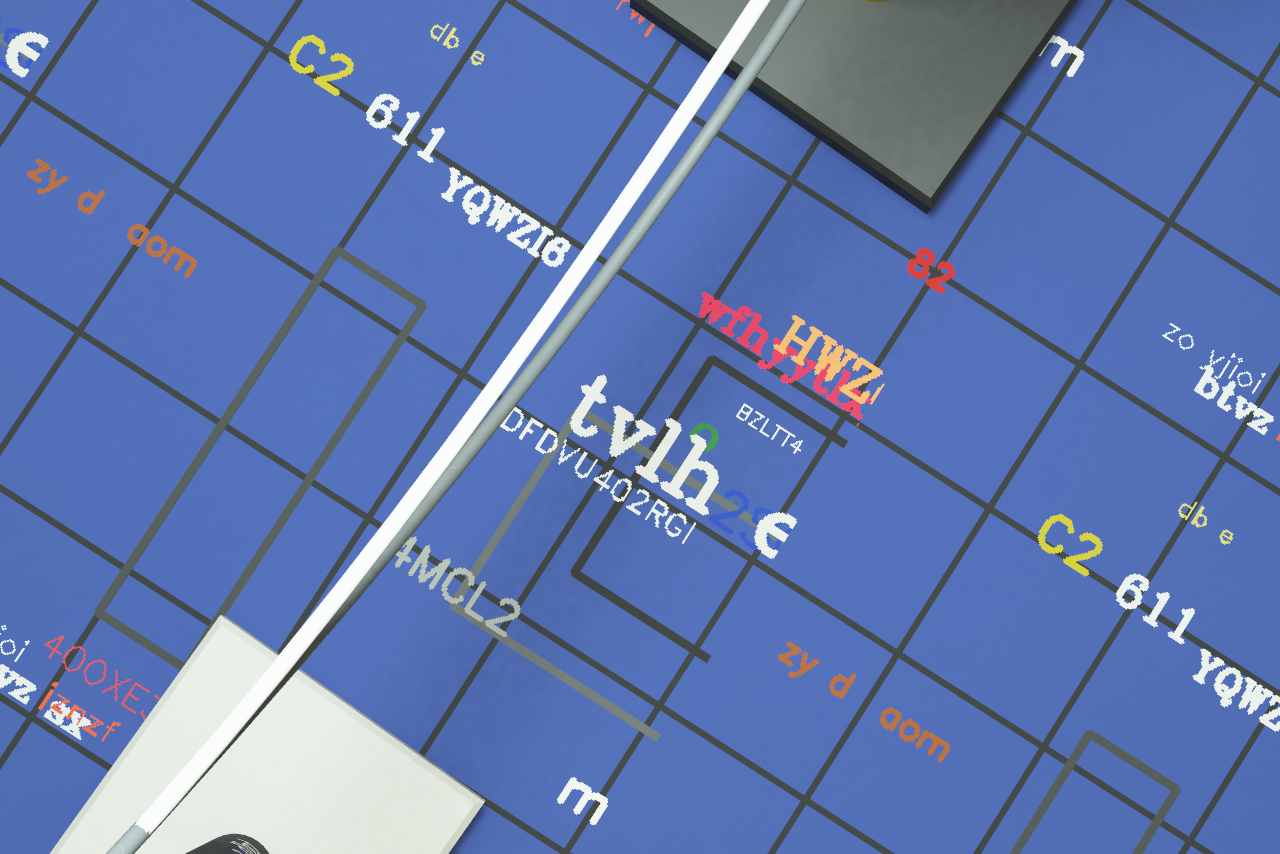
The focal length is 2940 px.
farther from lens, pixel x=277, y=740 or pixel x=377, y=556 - pixel x=277, y=740
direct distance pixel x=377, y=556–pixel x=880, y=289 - 33.4 cm
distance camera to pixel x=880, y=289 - 86.3 cm
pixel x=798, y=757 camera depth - 85.1 cm
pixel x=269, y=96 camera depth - 86.3 cm
